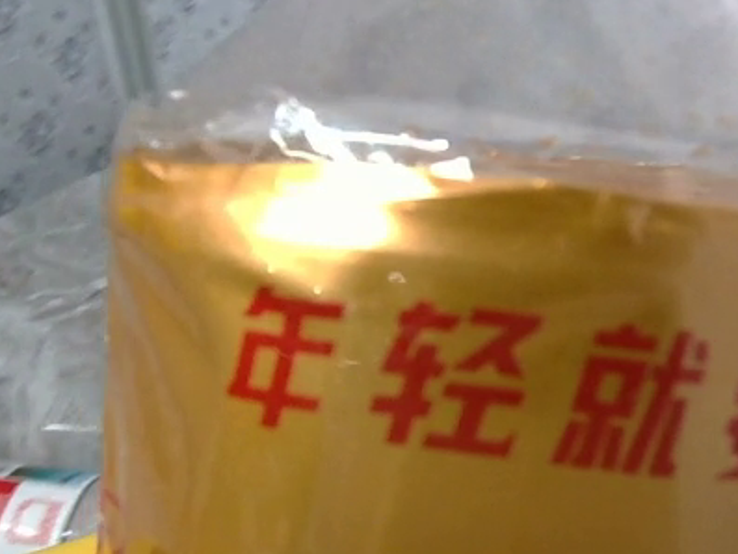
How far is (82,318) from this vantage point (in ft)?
1.989

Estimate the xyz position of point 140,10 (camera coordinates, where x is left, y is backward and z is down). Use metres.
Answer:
(0.246, -0.804, -0.289)

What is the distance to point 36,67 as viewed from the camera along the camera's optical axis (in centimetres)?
76.8

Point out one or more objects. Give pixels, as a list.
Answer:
- upright plastic bottle [523, 421]

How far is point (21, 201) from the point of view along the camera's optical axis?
2.676ft

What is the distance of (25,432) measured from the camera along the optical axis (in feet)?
1.696

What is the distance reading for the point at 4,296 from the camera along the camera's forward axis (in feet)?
2.067

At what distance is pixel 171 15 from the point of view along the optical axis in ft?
2.571

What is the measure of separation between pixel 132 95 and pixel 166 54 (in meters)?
0.069

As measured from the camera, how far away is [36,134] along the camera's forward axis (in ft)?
2.616

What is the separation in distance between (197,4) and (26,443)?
45.8 centimetres

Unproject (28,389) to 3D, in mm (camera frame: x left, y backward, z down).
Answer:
(241, -548, 80)

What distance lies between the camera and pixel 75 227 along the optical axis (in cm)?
71.0
